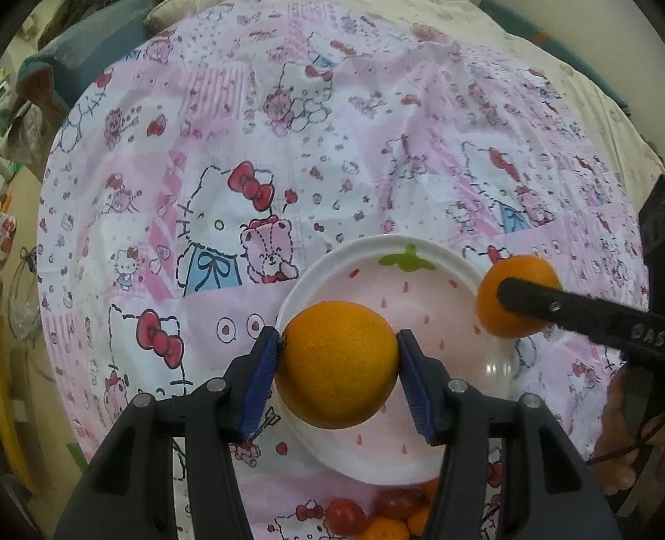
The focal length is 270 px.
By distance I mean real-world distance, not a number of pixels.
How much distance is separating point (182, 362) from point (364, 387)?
0.145m

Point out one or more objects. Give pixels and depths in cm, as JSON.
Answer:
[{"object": "white strawberry-print plate", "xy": [424, 460], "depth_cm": 15.1}, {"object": "pink cartoon-print cloth", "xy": [248, 162], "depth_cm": 23.9}]

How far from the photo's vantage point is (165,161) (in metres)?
0.227

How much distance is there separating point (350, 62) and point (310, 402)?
1.356 ft

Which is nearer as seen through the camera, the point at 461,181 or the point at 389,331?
the point at 389,331

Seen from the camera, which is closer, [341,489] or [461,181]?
[341,489]

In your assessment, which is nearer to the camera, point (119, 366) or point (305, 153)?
point (119, 366)

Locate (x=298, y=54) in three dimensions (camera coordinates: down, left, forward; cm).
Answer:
(-31.2, 5.1, 29.0)

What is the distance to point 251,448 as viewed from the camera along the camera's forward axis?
152 mm

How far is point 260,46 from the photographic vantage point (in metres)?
0.294

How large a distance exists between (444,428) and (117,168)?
1.107 ft

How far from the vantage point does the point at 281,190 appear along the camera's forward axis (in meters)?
0.231

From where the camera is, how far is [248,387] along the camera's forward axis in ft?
0.250

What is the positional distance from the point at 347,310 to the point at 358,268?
0.340 feet

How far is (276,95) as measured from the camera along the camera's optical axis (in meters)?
0.283

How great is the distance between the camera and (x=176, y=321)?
0.585 ft

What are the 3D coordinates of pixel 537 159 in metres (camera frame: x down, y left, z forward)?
(-0.168, -0.312, 0.289)

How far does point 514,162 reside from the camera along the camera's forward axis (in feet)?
0.942
